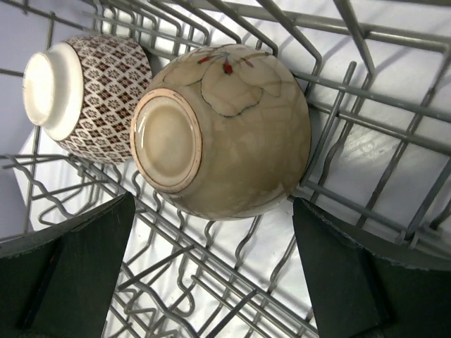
the beige flowered bowl seen at x=220, y=134 fingertip range = 1.6 inches
the brown-patterned bowl seen at x=85, y=84 left/right of gripper = left
sideways offset of the rack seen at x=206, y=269 from fingertips = left by 0.3 inches
